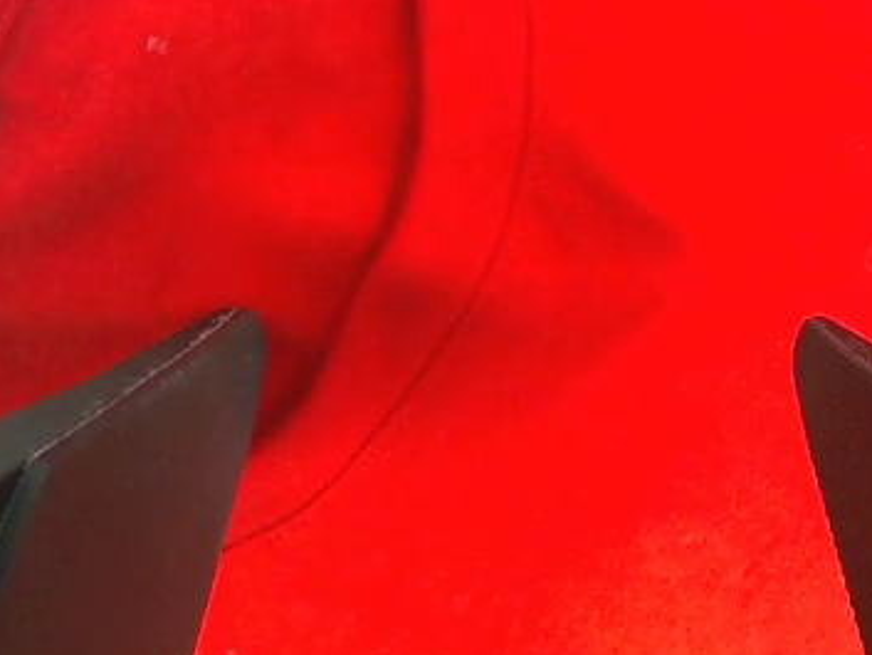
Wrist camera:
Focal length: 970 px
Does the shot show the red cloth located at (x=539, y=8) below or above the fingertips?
Above
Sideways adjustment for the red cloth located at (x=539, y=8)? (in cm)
0.3 right
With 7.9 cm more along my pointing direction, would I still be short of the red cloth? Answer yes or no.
No
